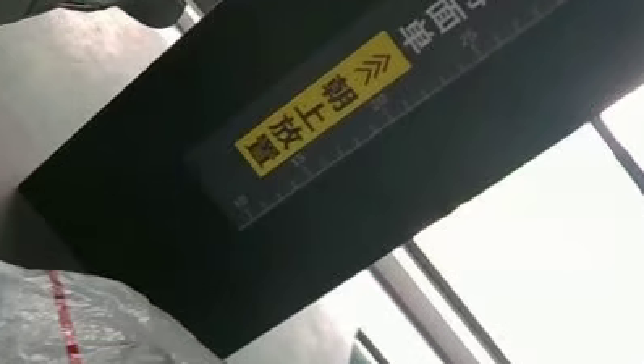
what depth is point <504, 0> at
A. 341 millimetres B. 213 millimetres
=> B. 213 millimetres
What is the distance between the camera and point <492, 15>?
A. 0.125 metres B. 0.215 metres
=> B. 0.215 metres
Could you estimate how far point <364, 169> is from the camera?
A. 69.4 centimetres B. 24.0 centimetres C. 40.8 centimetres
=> B. 24.0 centimetres
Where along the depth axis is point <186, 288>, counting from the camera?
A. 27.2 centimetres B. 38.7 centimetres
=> A. 27.2 centimetres
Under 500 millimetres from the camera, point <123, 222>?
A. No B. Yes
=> B. Yes
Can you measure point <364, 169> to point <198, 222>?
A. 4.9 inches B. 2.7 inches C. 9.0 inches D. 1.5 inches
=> B. 2.7 inches
